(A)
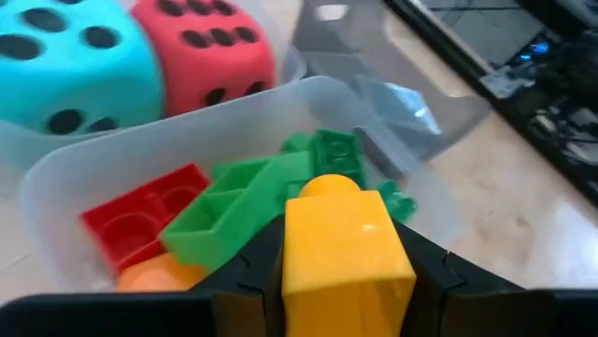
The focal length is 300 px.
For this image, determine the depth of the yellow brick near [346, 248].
roughly 7 centimetres

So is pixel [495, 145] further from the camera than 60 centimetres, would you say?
no

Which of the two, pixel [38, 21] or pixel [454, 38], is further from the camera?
pixel [454, 38]

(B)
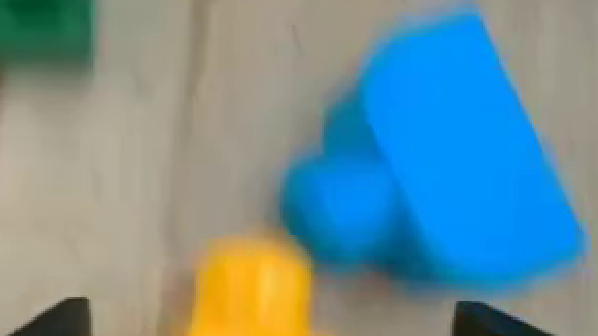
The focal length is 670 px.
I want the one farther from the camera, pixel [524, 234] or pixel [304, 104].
pixel [304, 104]

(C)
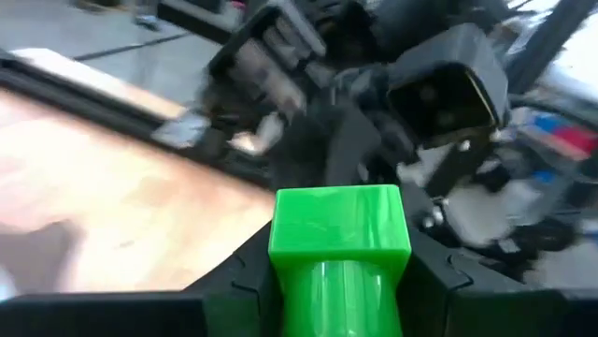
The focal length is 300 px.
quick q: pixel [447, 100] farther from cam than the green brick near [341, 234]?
yes

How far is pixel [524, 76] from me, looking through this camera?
roughly 39 centimetres

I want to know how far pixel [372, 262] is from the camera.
roughly 7 centimetres

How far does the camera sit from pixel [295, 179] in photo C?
roughly 14 centimetres

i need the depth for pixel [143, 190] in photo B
roughly 16 centimetres

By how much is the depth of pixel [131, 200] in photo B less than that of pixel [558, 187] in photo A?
32 centimetres

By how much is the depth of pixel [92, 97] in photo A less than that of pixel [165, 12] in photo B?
3 centimetres

